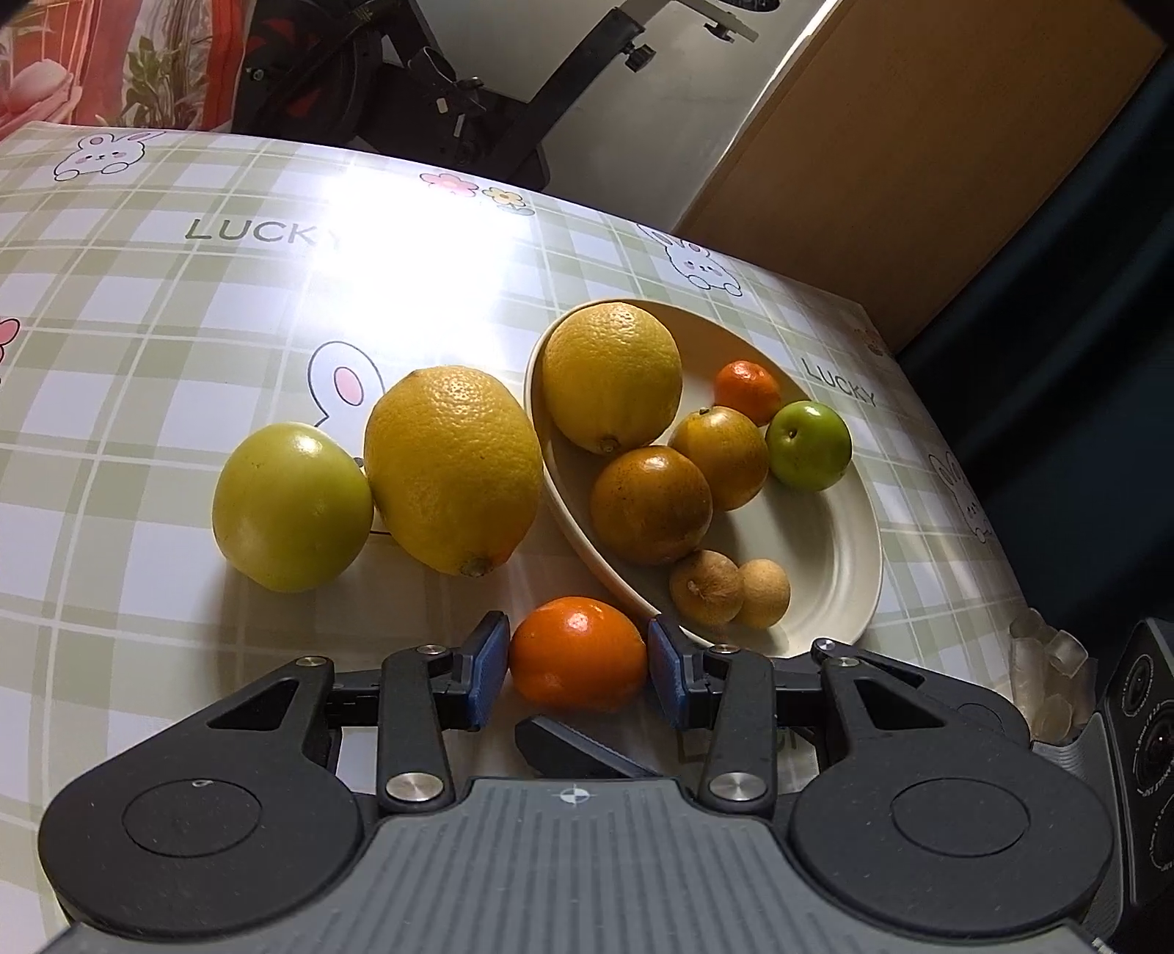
If this photo were flipped left-to-right, would the small orange located at (578, 654) be to the left or right of the green round fruit located at (809, 445)? Format: JSON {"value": "right"}
If the small orange located at (578, 654) and the green round fruit located at (809, 445) were accidentally swapped, on which side of the small orange located at (578, 654) would the green round fruit located at (809, 445) then be, right or left? Format: JSON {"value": "left"}
If this image were displayed mirrored, would the yellow-green fruit located at (292, 507) show up on the left or right half? Format: JSON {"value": "right"}
Turn the image a quarter turn anticlockwise: which of the tiny mandarin located at (747, 392) or the small orange located at (578, 654) is then nearer the right-hand edge? Format: JSON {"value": "the small orange"}
